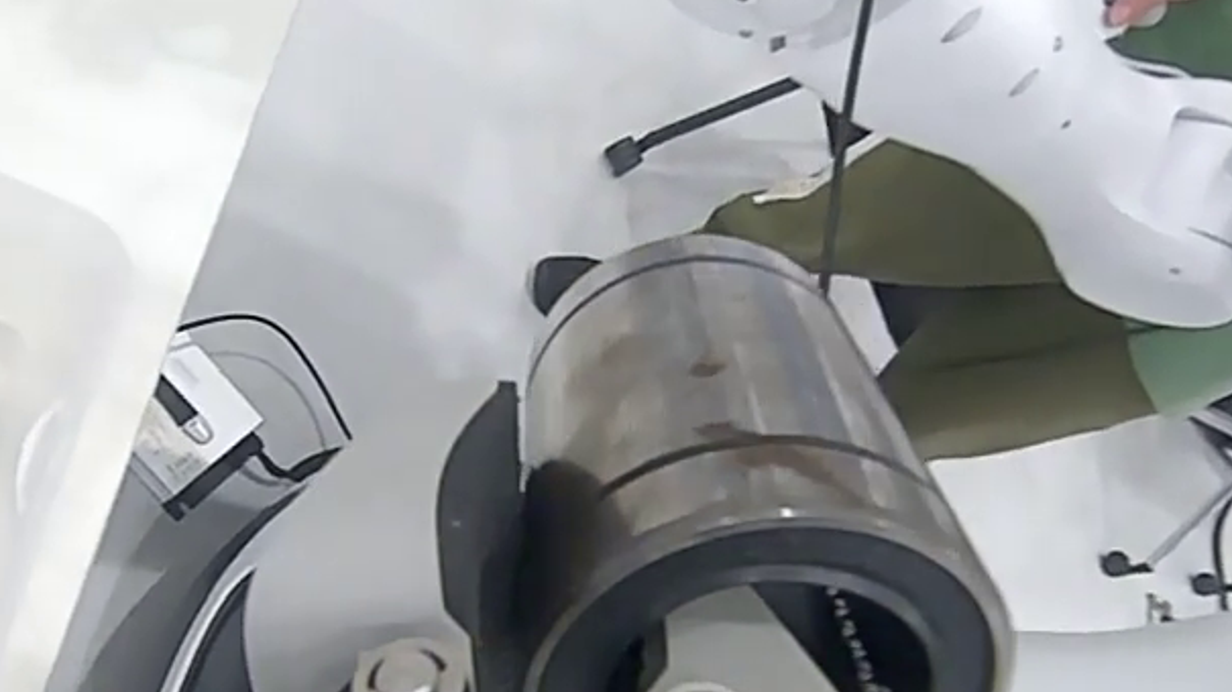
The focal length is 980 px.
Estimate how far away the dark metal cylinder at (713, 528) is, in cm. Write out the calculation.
True size ≈ 5.0 cm
Endpoints: (525, 548), (948, 504)
Size in the image = sqrt((948 - 525)^2 + (548 - 504)^2) = 425 px
Distance from the camera = focal length * true size / size in the image = 980 * 5.0 / 425 = 11.5 cm
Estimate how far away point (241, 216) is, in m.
1.196
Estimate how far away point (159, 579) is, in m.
1.113
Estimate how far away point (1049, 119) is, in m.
0.449
